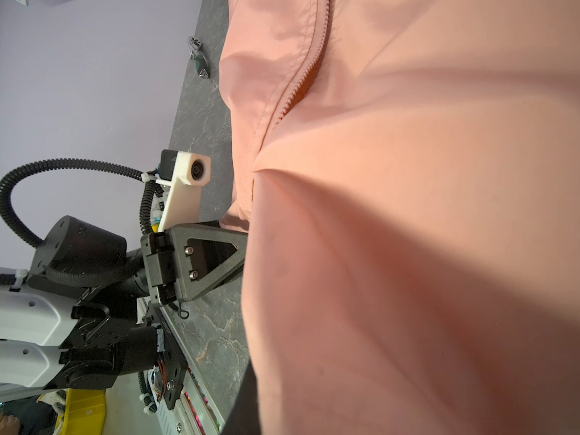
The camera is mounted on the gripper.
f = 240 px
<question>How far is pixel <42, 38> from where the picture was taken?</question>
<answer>roughly 0.447 meters</answer>
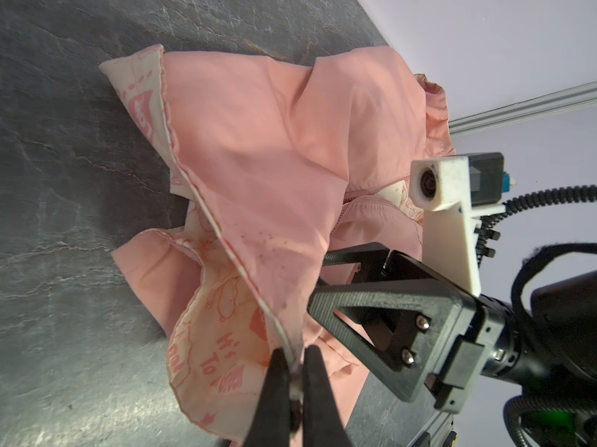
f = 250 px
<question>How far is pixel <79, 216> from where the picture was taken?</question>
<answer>roughly 0.151 meters</answer>
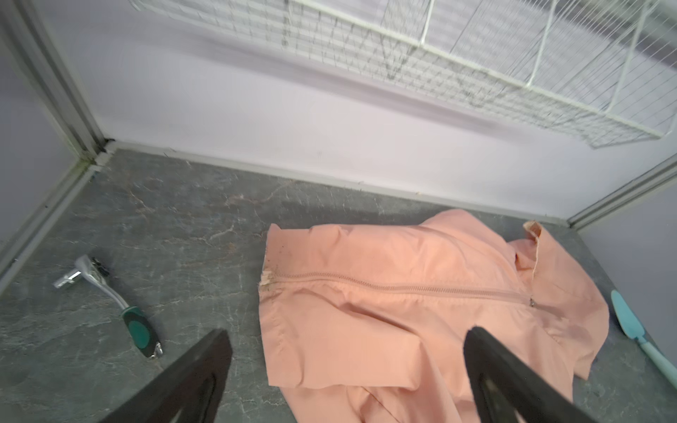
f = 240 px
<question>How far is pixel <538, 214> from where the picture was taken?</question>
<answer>roughly 0.680 meters</answer>
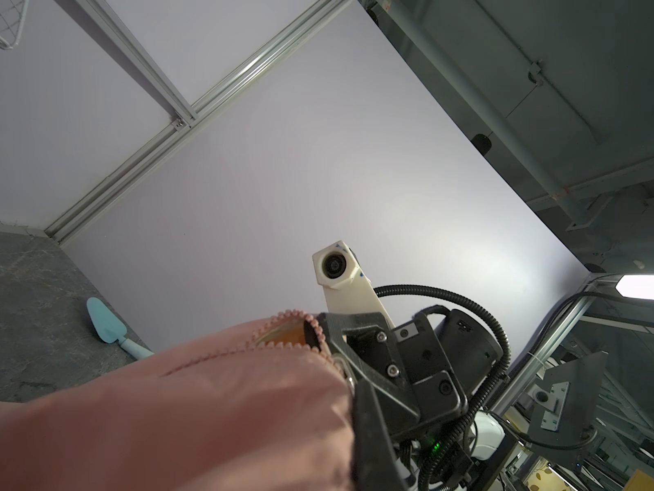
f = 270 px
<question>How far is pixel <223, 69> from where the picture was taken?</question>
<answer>roughly 0.680 meters</answer>
